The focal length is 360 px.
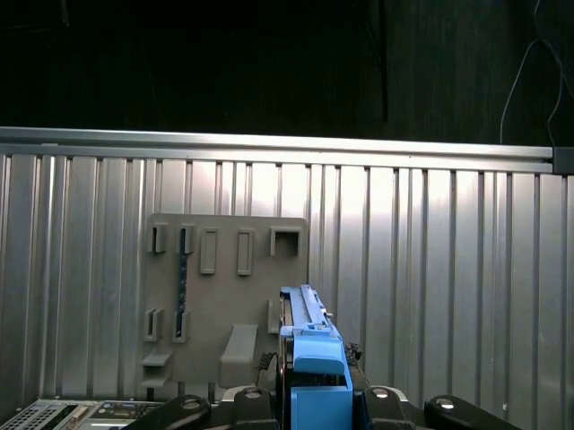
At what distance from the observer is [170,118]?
1271 millimetres

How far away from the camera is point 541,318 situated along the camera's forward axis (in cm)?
47.9

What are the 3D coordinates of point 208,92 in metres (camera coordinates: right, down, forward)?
(-0.285, -0.457, 1.277)

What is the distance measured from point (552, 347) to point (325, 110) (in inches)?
39.79

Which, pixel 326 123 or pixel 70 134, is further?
pixel 326 123

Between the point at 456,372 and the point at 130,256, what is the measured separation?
46.2 centimetres

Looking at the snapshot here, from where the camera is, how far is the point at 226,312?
1.498 ft

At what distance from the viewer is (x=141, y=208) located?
0.47 meters

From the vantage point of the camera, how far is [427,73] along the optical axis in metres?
1.30

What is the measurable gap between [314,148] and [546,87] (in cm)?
132.3

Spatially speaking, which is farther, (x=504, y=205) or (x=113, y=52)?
(x=113, y=52)

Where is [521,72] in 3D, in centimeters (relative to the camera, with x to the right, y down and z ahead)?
(88.0, -55.3, 131.7)

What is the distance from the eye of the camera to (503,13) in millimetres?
1324

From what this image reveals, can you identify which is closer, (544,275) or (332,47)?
(544,275)

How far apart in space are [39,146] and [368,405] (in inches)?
20.69

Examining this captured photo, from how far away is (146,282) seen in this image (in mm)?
458

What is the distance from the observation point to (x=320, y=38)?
129.5 cm

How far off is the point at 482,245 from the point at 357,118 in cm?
90.2

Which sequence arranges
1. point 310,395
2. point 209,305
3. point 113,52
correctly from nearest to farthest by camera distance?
point 310,395 < point 209,305 < point 113,52

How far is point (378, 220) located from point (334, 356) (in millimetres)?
374

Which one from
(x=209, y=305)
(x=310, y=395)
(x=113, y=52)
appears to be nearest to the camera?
(x=310, y=395)

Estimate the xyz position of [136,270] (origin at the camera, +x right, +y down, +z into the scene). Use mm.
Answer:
(-197, 68, 462)

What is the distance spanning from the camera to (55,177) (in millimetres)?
462
